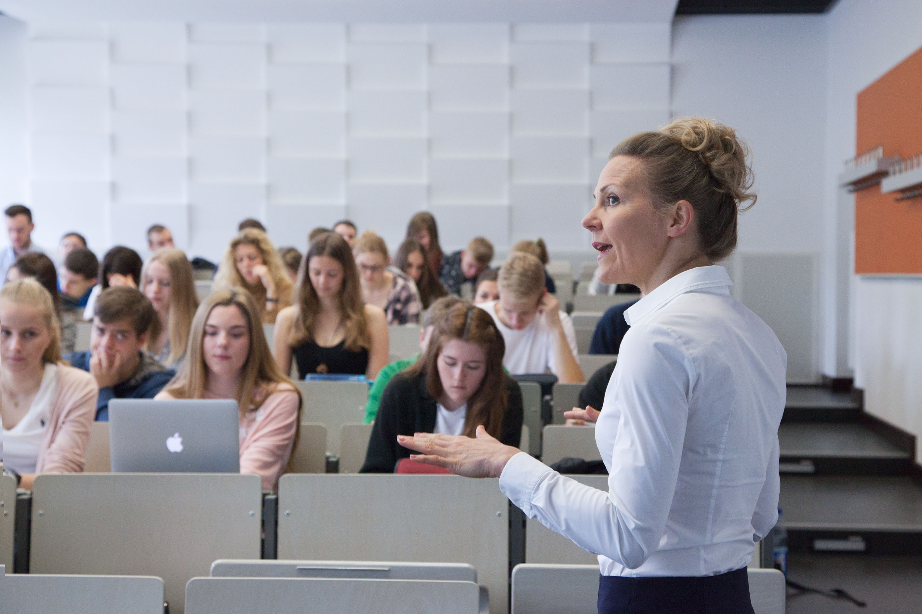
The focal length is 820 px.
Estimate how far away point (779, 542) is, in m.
3.36
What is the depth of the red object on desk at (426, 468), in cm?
233.0
